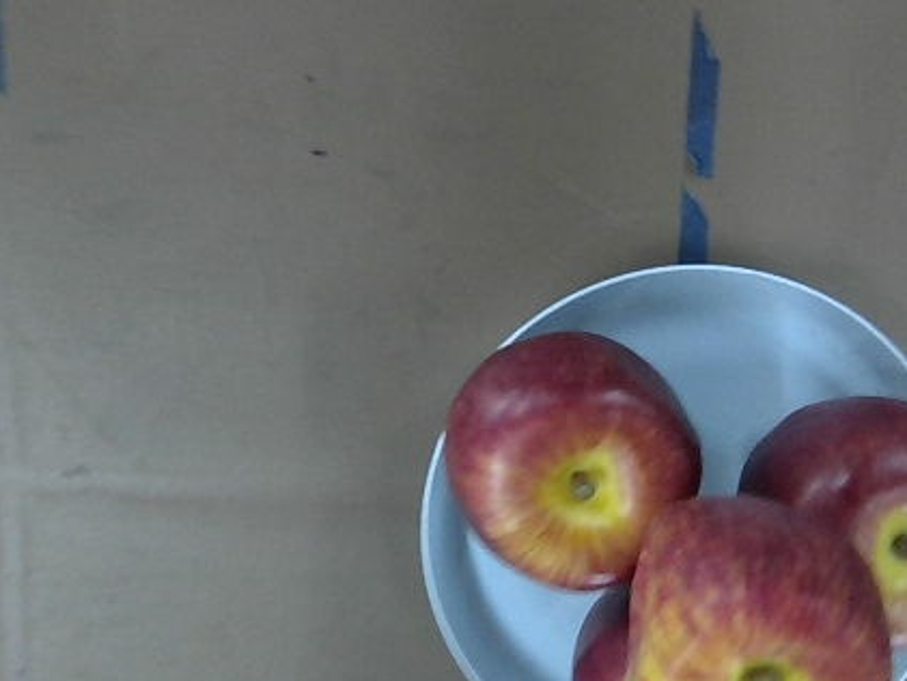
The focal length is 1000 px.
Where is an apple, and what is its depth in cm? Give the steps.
Position in the image: (569, 438)
Edge pixels: (493, 548), (641, 358)
Apparent span = √((641 − 493)² + (548 − 358)²) = 241 px
True span ≈ 7.0 cm
Depth = focal length × true span / apparent span = 1000 × 7.0 / 241 = 29.0 cm
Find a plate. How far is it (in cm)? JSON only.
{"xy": [752, 345], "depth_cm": 34.1}
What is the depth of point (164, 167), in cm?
33.2
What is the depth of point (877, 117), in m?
0.335
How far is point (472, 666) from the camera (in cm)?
34.4
